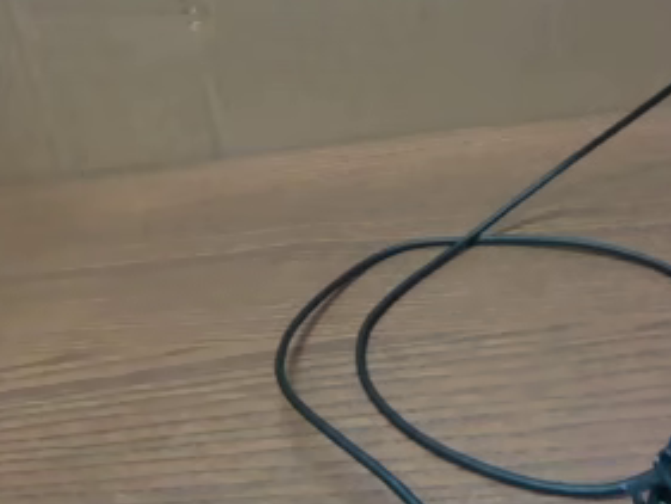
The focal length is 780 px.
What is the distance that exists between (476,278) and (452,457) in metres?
0.14

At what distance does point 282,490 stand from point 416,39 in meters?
0.38

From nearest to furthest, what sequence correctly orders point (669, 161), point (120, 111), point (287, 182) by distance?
point (669, 161)
point (287, 182)
point (120, 111)

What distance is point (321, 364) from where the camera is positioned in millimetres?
401

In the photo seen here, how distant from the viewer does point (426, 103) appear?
0.61 meters

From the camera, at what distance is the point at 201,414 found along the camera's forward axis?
0.38 m

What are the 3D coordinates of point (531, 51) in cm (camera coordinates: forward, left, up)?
(58.8, -14.4, 15.0)

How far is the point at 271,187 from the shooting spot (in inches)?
23.08

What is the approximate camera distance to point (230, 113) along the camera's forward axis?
24.80 inches

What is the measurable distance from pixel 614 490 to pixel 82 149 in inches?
20.06

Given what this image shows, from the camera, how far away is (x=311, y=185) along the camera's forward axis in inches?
22.79

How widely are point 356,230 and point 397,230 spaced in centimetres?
2.7

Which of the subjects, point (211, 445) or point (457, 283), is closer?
point (211, 445)

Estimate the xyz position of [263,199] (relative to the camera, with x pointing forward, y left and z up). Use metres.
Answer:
(0.572, 0.054, 0.039)

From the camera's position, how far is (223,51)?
60.5 centimetres

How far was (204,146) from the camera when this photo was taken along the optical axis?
0.65 metres

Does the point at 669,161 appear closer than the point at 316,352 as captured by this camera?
No

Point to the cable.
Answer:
(536, 242)
